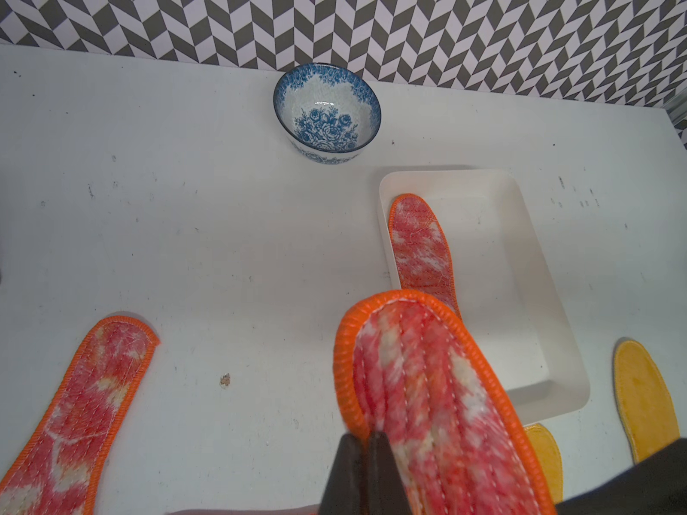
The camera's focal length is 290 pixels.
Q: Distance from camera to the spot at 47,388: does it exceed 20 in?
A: no
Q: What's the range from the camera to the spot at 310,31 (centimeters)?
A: 39.0 cm
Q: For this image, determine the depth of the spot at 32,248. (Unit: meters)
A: 0.293 m
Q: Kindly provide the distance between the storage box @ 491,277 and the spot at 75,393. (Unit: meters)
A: 0.448 m
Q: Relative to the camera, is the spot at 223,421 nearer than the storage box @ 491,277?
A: yes
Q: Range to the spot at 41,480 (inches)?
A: 8.9 in
